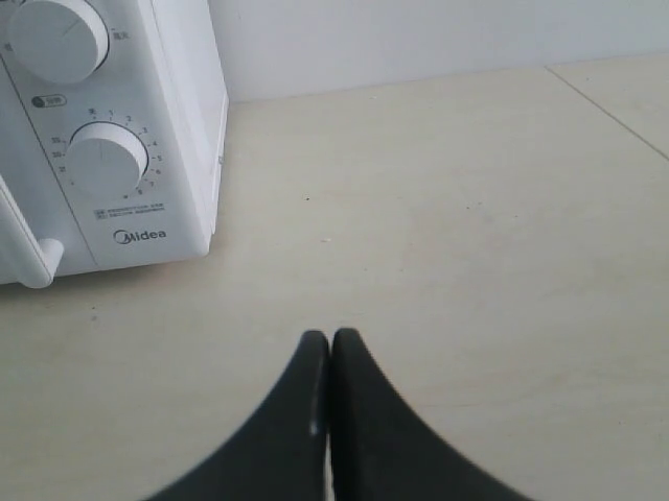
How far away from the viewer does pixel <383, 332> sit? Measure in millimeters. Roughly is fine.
about 339 mm
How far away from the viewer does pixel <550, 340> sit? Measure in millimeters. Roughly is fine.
about 323 mm
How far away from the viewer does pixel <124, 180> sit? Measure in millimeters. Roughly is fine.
about 322 mm
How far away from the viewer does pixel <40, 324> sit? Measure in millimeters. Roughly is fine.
about 372 mm
